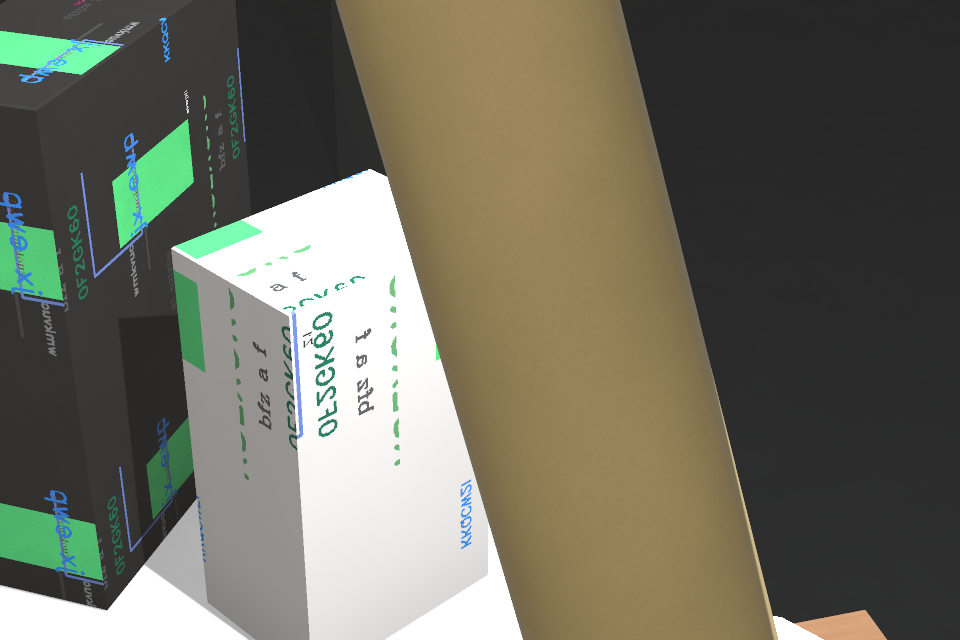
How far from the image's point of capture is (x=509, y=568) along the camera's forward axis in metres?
0.314

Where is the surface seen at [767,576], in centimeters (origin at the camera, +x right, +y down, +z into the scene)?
(27.6, 24.6, 159.2)

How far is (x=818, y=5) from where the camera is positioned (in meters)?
2.964

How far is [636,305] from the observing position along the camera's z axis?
29.0cm

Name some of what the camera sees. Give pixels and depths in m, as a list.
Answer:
- box (323, 422): 0.549 m

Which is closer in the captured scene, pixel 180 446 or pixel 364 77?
pixel 364 77

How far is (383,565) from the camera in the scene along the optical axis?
60.0cm

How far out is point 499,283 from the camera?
28.6 centimetres

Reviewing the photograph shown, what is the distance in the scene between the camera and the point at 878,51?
2772 millimetres

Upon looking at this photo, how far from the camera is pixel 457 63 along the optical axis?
0.275 metres

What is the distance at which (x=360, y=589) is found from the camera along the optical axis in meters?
0.596

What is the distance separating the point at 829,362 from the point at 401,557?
1.390 metres

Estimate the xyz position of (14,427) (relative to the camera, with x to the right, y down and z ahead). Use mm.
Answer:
(-168, 39, 599)

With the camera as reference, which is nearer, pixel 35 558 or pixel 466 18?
pixel 466 18

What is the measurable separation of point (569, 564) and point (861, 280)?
1.855m

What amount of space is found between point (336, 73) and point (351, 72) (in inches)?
1.79

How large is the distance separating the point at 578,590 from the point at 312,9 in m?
2.720

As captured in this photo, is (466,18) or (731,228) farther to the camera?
(731,228)
